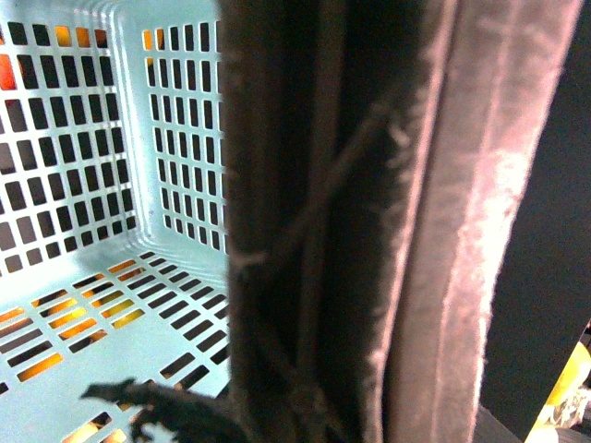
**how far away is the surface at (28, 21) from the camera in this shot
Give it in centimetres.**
approximately 24.3 centimetres

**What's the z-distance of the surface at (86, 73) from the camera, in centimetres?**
approximately 28.0 centimetres

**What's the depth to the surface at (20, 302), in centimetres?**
approximately 28.2 centimetres

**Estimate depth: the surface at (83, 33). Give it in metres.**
approximately 0.270 metres

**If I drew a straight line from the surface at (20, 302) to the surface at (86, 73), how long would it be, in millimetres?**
approximately 184 millimetres

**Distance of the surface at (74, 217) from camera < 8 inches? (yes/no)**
no

